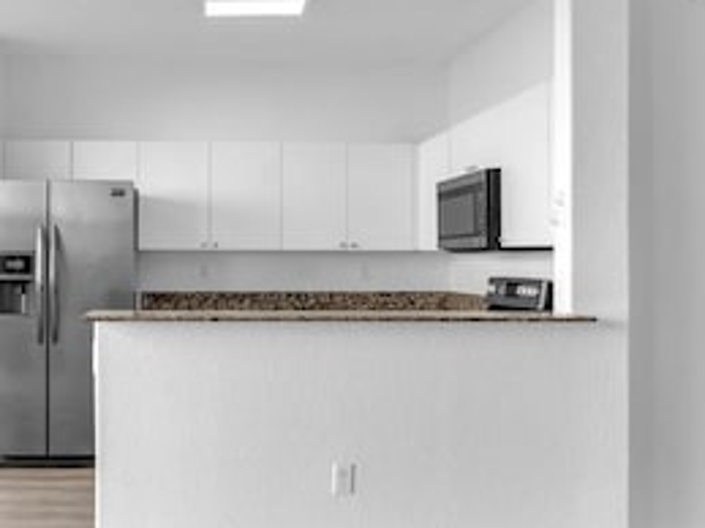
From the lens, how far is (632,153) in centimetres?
379

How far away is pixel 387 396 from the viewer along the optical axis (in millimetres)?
3544

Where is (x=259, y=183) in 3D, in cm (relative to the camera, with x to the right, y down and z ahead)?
(-61, -52, 625)

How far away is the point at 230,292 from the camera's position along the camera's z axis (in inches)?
254

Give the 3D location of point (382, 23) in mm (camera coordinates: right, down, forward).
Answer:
(146, -1372, 5675)

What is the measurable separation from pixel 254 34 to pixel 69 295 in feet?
6.30

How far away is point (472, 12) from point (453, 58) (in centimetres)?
120

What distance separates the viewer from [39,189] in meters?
5.60

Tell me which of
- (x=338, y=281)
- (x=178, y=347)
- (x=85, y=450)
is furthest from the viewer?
(x=338, y=281)

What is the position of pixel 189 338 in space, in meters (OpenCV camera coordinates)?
(-0.59, 0.27, 3.43)

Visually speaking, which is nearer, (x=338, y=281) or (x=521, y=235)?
(x=521, y=235)

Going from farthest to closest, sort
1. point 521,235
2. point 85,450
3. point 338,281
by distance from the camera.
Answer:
point 338,281, point 85,450, point 521,235

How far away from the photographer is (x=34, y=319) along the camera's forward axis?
5.57m

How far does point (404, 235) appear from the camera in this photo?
6426 mm

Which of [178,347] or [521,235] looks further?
[521,235]

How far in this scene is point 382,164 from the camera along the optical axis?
6.41 m

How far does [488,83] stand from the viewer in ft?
19.6

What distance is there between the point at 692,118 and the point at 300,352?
1786mm

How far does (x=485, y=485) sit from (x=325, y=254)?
3.19m

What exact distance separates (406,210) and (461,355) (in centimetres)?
292

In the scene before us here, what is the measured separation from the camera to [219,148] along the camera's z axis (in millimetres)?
6190

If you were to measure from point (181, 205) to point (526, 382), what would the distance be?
316cm

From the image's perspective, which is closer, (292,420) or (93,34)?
(292,420)
